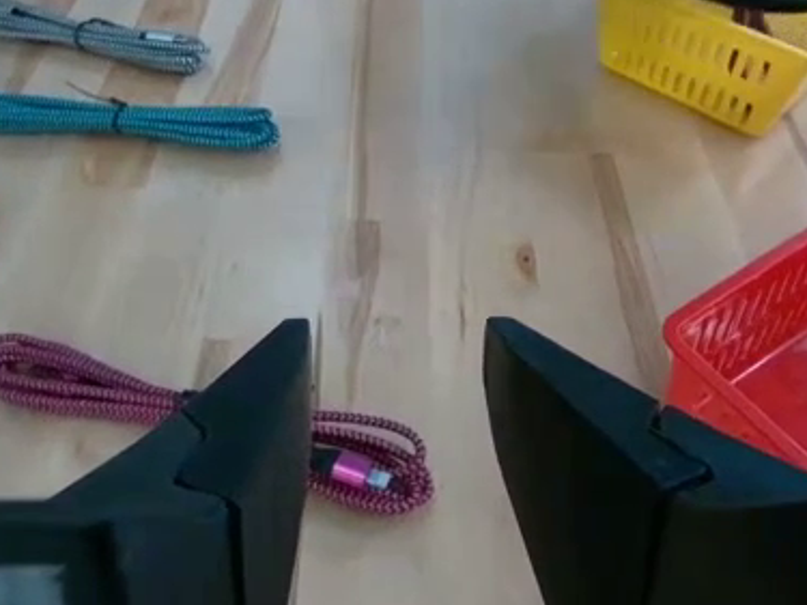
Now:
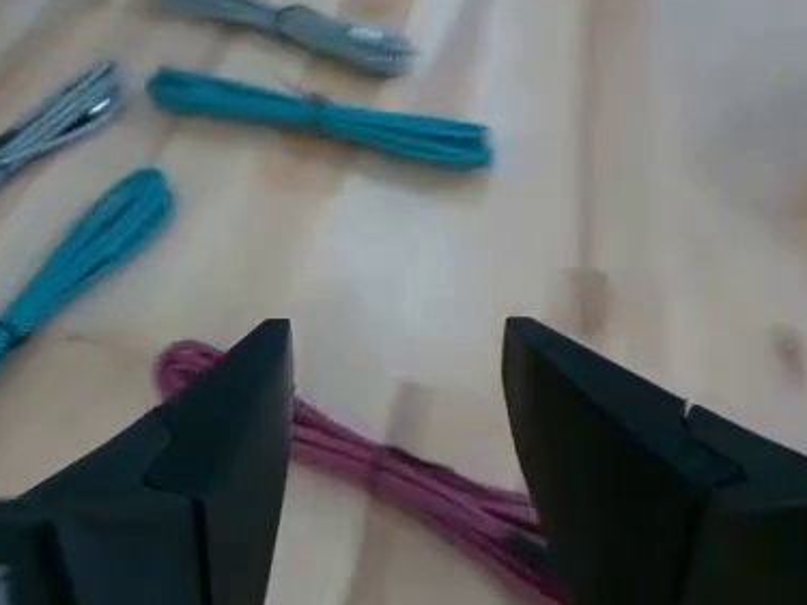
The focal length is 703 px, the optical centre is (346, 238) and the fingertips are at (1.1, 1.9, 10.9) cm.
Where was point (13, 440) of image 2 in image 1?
out of view
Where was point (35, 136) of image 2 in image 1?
out of view
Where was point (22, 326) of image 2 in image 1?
out of view
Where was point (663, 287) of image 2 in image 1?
[427, 225]
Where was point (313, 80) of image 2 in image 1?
[113, 86]
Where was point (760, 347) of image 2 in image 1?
[502, 261]
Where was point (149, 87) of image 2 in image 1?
out of view
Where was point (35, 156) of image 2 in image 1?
out of view
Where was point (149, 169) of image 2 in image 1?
out of view
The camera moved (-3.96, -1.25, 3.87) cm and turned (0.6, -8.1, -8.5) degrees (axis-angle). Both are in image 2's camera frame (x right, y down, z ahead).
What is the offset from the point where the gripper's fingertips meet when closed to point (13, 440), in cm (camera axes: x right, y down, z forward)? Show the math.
In image 1: out of view, so can't triangulate
Estimated depth: about 22.4 cm
Right of the camera = (x - centre x) * depth / focal length = (13 - 346) * 22.4 / 703 = -10.6 cm
Down from the camera = (y - centre y) * depth / focal length = (440 - 238) * 22.4 / 703 = 6.4 cm
Offset = (right, down, depth) - fingertips = (-10.6, 6.4, 22.4) - (1.1, 1.9, 10.9) = (-11.7, 4.5, 11.5) cm
Between the fingers? no
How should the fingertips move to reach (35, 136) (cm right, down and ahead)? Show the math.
In image 1: out of view, so can't triangulate
Estimated depth: about 31.2 cm
Right of the camera = (x - centre x) * depth / focal length = (35 - 346) * 31.2 / 703 = -13.8 cm
Down from the camera = (y - centre y) * depth / focal length = (136 - 238) * 31.2 / 703 = -4.5 cm
Offset = (right, down, depth) - fingertips = (-13.8, -4.5, 31.2) - (1.1, 1.9, 10.9) = (-14.9, -6.4, 20.3) cm
Between the fingers? no
